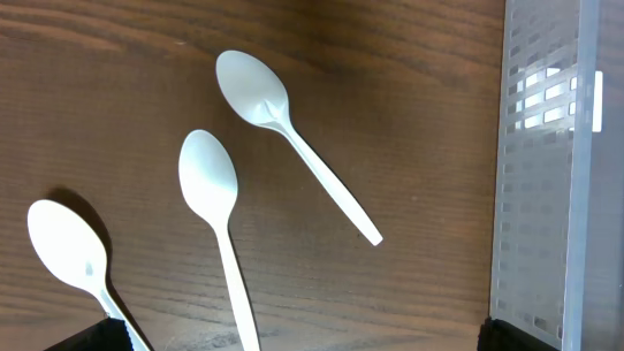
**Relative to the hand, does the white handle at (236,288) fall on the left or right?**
left

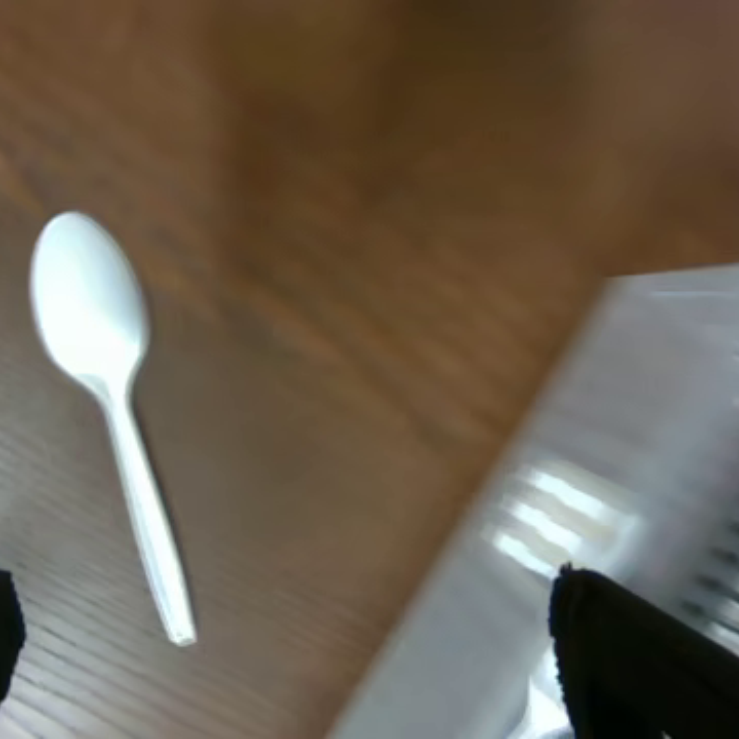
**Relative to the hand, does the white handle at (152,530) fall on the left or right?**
left

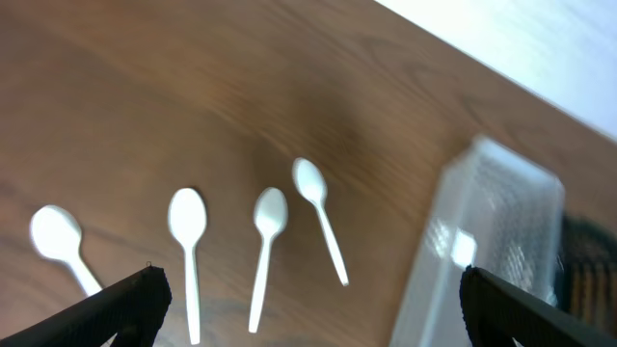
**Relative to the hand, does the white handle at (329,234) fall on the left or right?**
right

